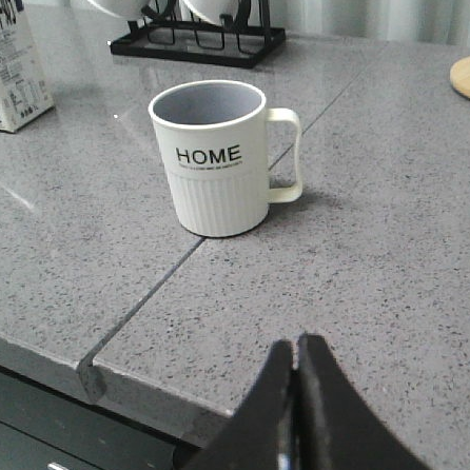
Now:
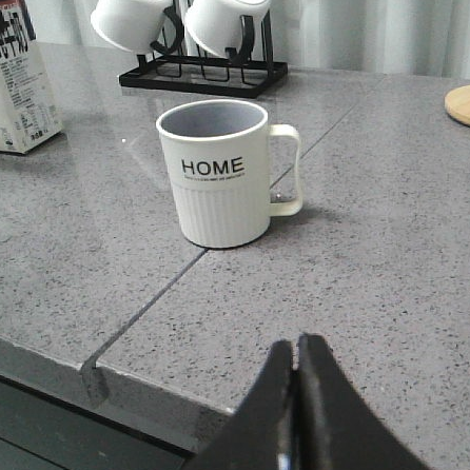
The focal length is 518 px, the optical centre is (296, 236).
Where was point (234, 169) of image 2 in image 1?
[231, 157]
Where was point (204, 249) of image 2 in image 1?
[202, 238]
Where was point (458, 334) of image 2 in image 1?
[462, 331]
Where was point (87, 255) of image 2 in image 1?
[81, 244]
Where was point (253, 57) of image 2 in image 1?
[249, 23]
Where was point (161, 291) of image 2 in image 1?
[158, 284]
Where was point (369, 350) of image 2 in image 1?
[371, 348]
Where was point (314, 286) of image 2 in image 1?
[314, 278]
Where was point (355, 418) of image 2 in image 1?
on the gripper
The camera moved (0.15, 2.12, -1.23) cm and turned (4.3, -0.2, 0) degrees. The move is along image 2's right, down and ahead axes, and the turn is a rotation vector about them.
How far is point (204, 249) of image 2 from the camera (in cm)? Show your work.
Same point in image 1: (202, 238)
Lens distortion: small
Without the rotation = (202, 238) rotated by (-4.3, 0.2, 0) degrees = (204, 277)
Disparity in y = 277 − 249 = 28 px
Pixels from centre = 277 − 236 = 41 px
Depth = (focal length × move down − pixels from centre × move ahead) / disparity = (518 × 2.12 − 41 × (-1.23)) / 28 = (1098.16 − (-50.43)) / 28 = 1148.59 / 28 = 41.0 cm
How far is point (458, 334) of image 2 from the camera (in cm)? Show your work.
Same point in image 1: (462, 331)
Lens distortion: small
Without the rotation = (462, 331) rotated by (-4.3, 0.2, 0) degrees = (467, 372)
Disparity in y = 372 − 334 = 38 px
Pixels from centre = 372 − 236 = 136 px
Depth = (focal length × move down − pixels from centre × move ahead) / disparity = (518 × 2.12 − 136 × (-1.23)) / 38 = (1098.16 − (-167.28)) / 38 = 1265.44 / 38 = 33.3 cm
